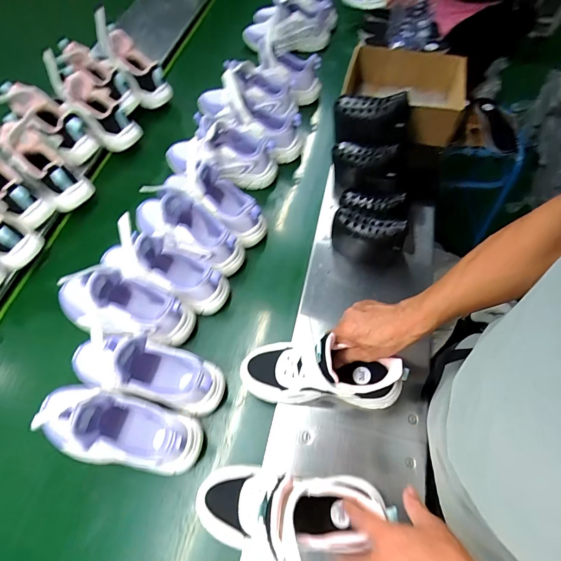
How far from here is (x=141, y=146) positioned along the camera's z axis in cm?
87.4

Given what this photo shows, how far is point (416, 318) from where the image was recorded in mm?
448

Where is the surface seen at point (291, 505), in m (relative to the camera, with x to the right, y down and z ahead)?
(0.012, 0.252, 0.397)

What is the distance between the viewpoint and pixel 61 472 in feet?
1.79

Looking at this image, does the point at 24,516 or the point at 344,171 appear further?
the point at 344,171

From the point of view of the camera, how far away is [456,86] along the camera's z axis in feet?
2.64

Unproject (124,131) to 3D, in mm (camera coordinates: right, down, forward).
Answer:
(-368, -352, 818)

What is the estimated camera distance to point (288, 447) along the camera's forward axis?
0.53 metres

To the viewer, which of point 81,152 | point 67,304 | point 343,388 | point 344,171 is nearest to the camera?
point 343,388

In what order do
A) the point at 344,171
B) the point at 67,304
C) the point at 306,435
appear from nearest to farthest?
the point at 306,435, the point at 67,304, the point at 344,171

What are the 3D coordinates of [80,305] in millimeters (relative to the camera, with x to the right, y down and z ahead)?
(-356, 44, 628)

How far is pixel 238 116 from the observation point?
783 mm

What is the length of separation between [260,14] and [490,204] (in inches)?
37.36

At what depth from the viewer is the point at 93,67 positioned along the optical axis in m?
0.82

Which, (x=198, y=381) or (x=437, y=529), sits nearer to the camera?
(x=437, y=529)

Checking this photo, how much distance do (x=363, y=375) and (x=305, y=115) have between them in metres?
0.72

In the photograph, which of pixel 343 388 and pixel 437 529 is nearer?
pixel 437 529

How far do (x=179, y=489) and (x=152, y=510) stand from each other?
4.7 centimetres

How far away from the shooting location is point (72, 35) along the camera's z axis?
103.6 cm

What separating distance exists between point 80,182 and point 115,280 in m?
0.31

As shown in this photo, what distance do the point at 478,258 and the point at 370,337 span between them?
0.16 m

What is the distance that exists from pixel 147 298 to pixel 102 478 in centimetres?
28.6

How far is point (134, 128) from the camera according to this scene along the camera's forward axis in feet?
2.70
